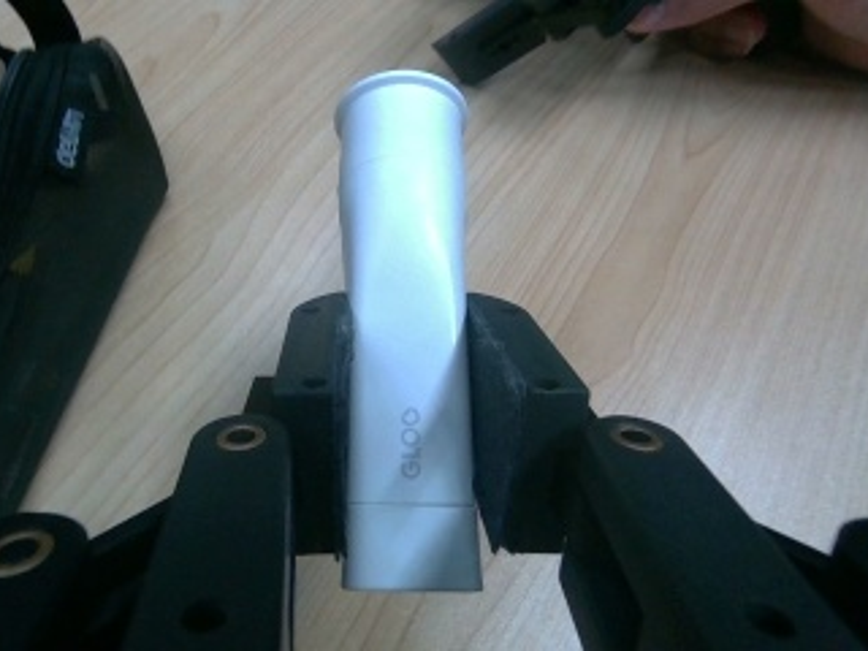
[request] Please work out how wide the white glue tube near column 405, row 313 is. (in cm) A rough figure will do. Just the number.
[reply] 2
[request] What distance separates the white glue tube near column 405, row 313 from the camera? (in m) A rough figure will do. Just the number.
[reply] 0.10
